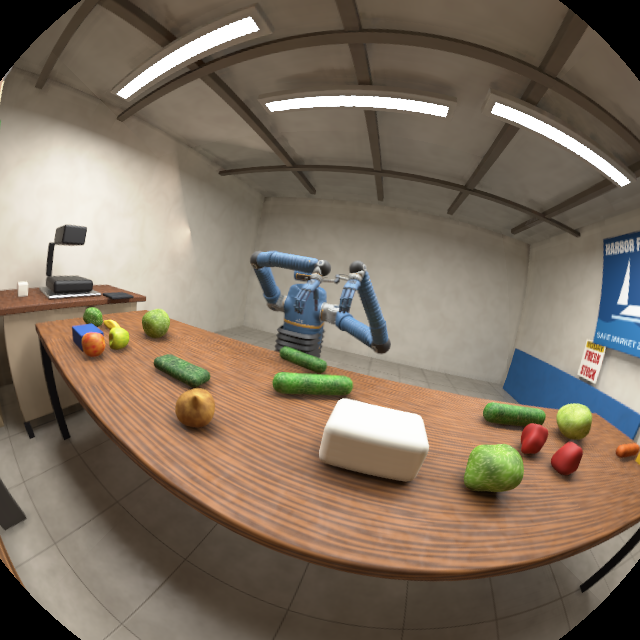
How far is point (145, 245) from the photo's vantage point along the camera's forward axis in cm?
248.8

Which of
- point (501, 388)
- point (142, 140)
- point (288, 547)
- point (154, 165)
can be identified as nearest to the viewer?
point (288, 547)

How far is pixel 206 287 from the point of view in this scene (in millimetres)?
3940

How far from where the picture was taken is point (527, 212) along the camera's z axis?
2.19 metres

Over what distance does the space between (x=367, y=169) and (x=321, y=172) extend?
3.108 ft

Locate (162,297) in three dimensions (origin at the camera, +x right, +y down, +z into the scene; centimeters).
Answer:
(-231.4, -33.1, 300.5)

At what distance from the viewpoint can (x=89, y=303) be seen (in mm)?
1199

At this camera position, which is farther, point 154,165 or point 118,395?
point 154,165

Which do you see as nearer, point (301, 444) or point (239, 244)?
point (301, 444)

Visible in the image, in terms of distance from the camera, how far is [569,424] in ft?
1.90

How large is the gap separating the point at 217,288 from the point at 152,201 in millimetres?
2137

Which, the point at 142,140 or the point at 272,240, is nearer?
the point at 142,140

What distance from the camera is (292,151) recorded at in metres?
2.74

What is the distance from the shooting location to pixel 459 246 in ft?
13.14

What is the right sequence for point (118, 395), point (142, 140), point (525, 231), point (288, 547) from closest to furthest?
point (288, 547), point (118, 395), point (142, 140), point (525, 231)

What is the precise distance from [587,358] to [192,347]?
407.5cm

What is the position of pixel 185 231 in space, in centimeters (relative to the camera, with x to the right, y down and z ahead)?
(-206.1, -135.6, 311.9)

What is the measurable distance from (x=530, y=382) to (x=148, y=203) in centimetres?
631.8

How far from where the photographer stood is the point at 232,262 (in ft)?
14.80

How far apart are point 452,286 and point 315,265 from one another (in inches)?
154.62

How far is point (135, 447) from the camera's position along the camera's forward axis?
40.0cm

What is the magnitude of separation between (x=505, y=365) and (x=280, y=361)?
195.98 inches

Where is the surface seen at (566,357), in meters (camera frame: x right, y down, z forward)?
(3.606, 0.549, 2.160)
